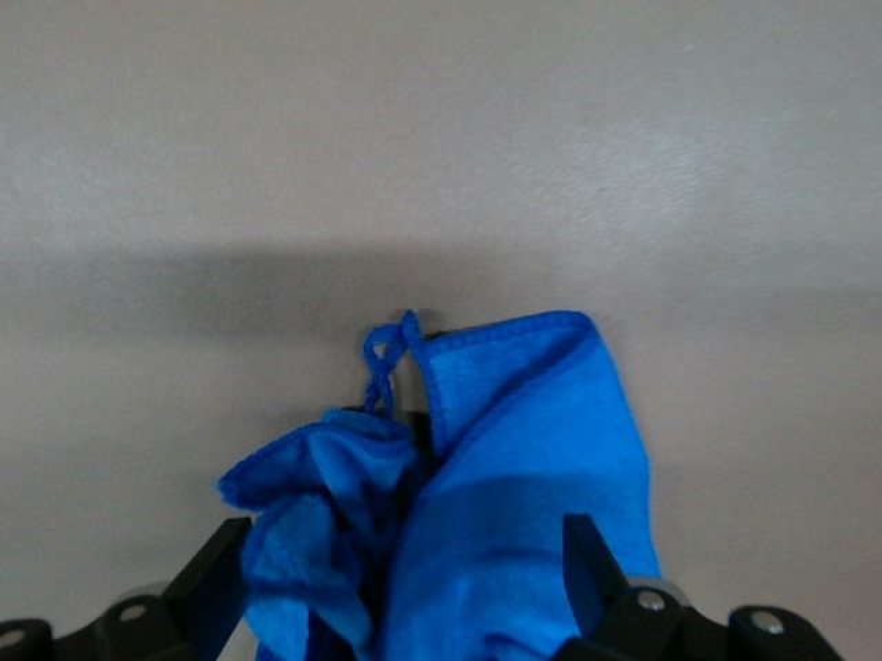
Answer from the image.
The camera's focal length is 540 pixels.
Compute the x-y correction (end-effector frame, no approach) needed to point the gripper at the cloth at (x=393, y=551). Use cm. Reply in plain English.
0.5 cm to the left and 0.6 cm down in the end effector's frame.

